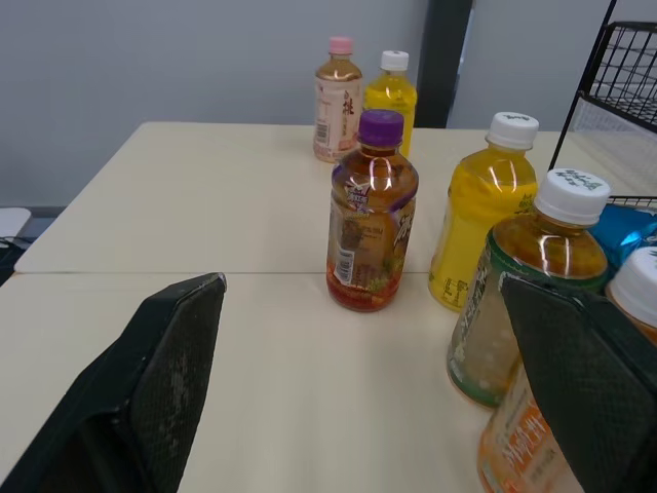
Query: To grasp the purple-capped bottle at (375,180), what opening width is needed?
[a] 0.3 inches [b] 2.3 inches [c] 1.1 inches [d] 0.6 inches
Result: b
